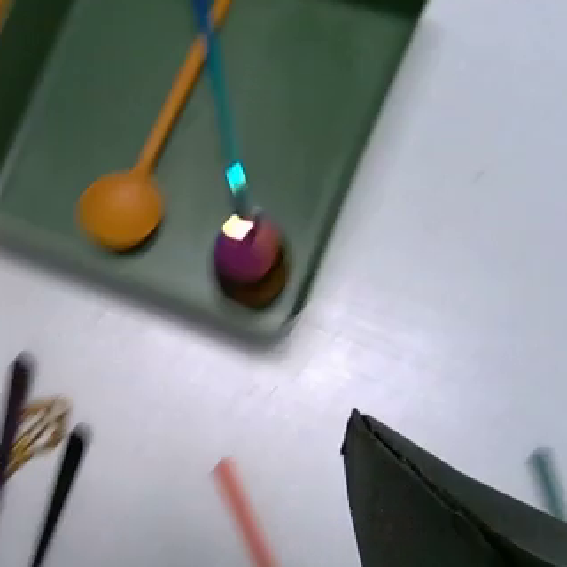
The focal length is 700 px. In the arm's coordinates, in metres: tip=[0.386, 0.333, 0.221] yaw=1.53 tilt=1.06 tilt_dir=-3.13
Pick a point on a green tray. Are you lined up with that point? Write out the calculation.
Green tray: pixel (93, 41)
Going straight down, the gripper lands at: (213, 454)
Error right in the picture ≈ -0.066 m
Error up in the picture ≈ 0.225 m
Picture right, in the arm's axes = (cos(yaw), sin(yaw)) = (cos(1.53), sin(1.53)) = (0.041, 0.999)
Picture up, in the arm's axes = (-sin(yaw), cos(yaw)) = (-0.999, 0.041)
Move = error right × picture right + error up × picture up = -0.066 × (0.041, 0.999) + 0.225 × (-0.999, 0.041) = (-0.227, -0.057) m
Target = tip + move = (0.386, 0.333) + (-0.227, -0.057) = (0.159, 0.276) m
Distance to move = √((-0.227)² + (-0.057)²) = 0.234 m
Lined up (within 0.02 m)? 0.234 ≥ 0.02, so no
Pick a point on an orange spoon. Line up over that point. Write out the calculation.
Orange spoon: pixel (121, 206)
Going straight down, the gripper lands at: (213, 454)
Error right in the picture ≈ -0.046 m
Error up in the picture ≈ 0.124 m
Picture right, in the arm's axes = (cos(yaw), sin(yaw)) = (cos(1.53), sin(1.53)) = (0.041, 0.999)
Picture up, in the arm's axes = (-sin(yaw), cos(yaw)) = (-0.999, 0.041)
Move = error right × picture right + error up × picture up = -0.046 × (0.041, 0.999) + 0.124 × (-0.999, 0.041) = (-0.126, -0.041) m
Target = tip + move = (0.386, 0.333) + (-0.126, -0.041) = (0.260, 0.292) m
Distance to move = √((-0.126)² + (-0.041)²) = 0.133 m
Already lined up (within 0.02 m)? 0.133 ≥ 0.02, so no
